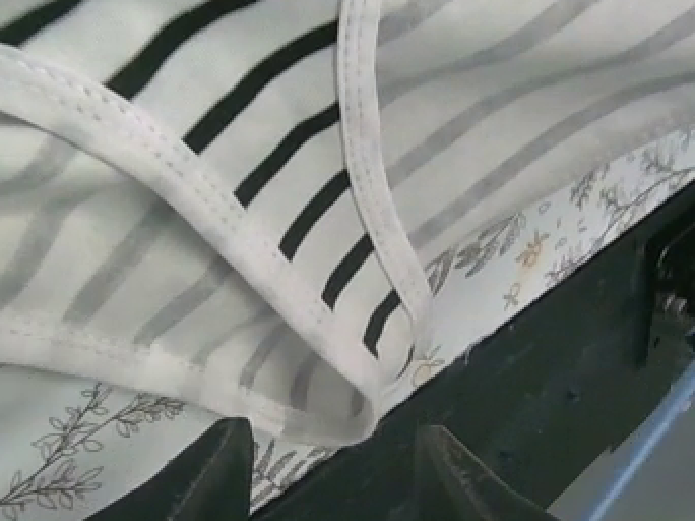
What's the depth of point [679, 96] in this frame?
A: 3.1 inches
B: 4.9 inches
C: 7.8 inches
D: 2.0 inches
C
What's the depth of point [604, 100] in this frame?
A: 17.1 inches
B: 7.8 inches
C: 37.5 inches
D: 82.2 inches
B
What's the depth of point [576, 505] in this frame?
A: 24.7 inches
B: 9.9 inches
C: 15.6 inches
C
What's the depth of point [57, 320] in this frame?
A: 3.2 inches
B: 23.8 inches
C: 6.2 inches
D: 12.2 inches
C
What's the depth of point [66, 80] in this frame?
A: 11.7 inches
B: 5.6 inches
B
